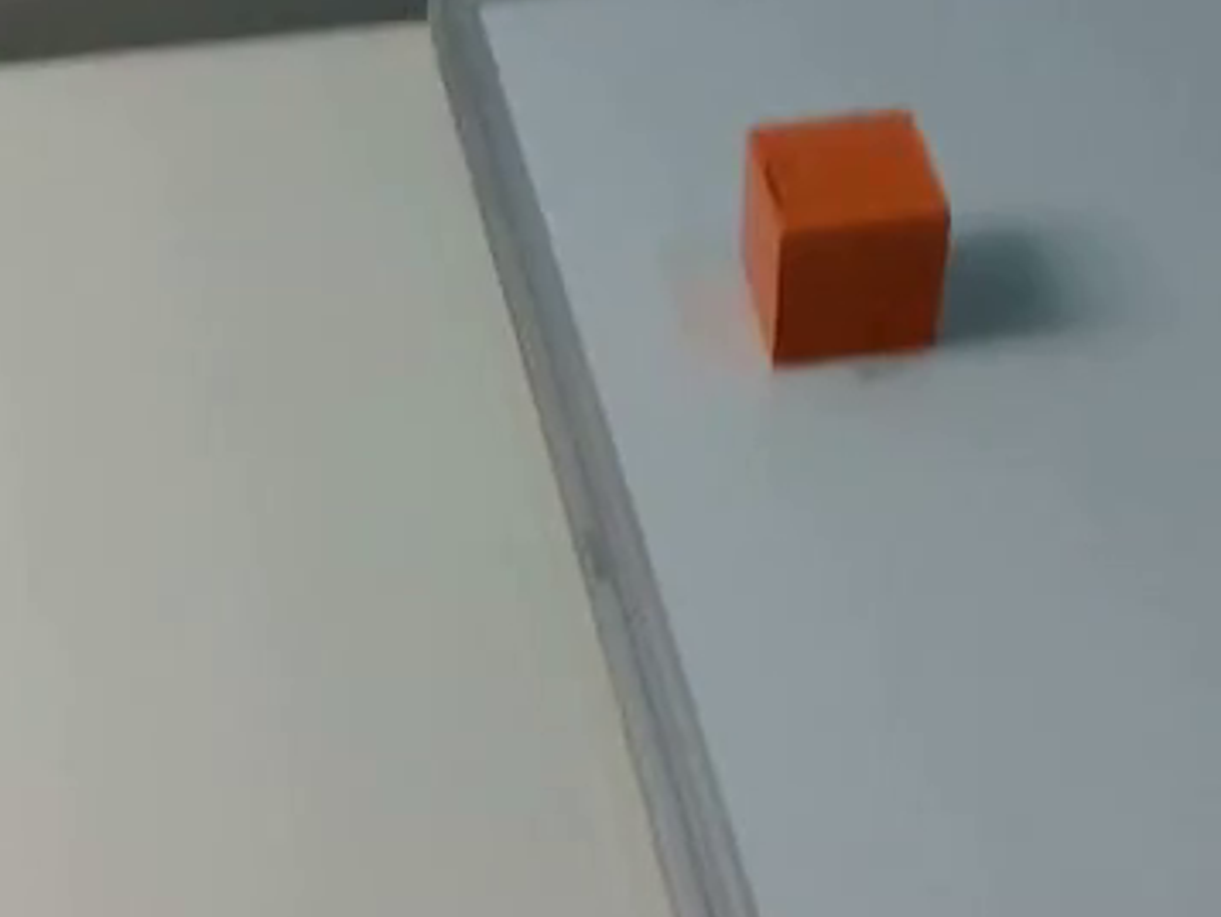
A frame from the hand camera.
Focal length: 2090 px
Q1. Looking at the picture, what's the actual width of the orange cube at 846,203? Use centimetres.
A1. 6.4 cm

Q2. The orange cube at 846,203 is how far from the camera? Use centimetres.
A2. 59.7 cm

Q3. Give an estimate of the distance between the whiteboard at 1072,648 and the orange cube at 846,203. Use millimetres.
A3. 141 mm

